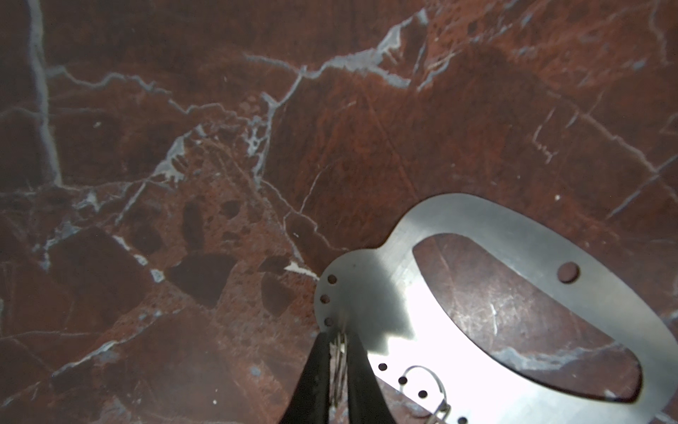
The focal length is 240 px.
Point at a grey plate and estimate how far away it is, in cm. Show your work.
Pixel: (382, 301)
Endpoints: (450, 405), (562, 237)
Apparent size = sqrt((562 - 450)**2 + (405 - 237)**2) = 202 px
True size ~ 7.7 cm
Depth = focal length * true size / apparent size = 240 * 7.7 / 202 = 9.1 cm
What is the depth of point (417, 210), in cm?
9.1
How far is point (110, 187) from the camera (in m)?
0.101
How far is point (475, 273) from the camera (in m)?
0.092
